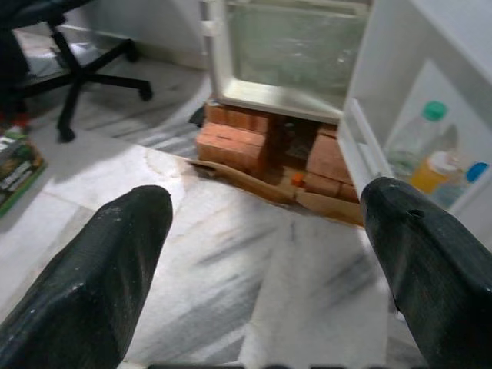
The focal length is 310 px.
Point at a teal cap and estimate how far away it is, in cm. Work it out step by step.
Pixel: (434, 111)
Edges: (425, 106), (444, 116)
Apparent span = sqrt((444 - 425)^2 + (116 - 106)^2) = 21 px
Actual span ≈ 2.9 cm
Depth = focal length * actual span / apparent span = 310 * 2.9 / 21 = 42.8 cm
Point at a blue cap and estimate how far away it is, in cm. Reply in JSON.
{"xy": [477, 169], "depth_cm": 38.0}
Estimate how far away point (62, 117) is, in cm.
110.5
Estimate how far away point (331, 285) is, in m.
0.789
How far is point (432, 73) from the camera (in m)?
0.463
